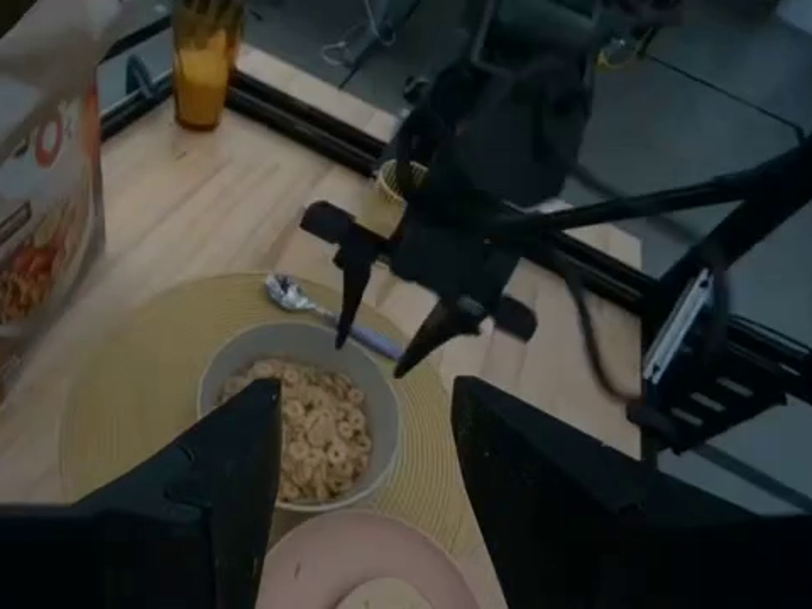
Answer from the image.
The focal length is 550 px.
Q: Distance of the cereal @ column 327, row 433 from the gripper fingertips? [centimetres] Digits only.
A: 35.1
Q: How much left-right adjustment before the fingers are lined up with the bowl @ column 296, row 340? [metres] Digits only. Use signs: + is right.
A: -0.038
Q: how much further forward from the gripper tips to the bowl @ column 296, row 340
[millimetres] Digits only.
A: 377
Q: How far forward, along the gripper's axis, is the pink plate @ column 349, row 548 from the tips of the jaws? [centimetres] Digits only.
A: 25.6
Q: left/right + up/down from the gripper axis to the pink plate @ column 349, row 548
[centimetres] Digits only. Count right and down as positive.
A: [0.9, 28.0]
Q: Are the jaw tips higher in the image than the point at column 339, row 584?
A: yes
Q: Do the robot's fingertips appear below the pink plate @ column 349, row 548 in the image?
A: no
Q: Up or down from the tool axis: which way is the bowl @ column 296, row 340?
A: down
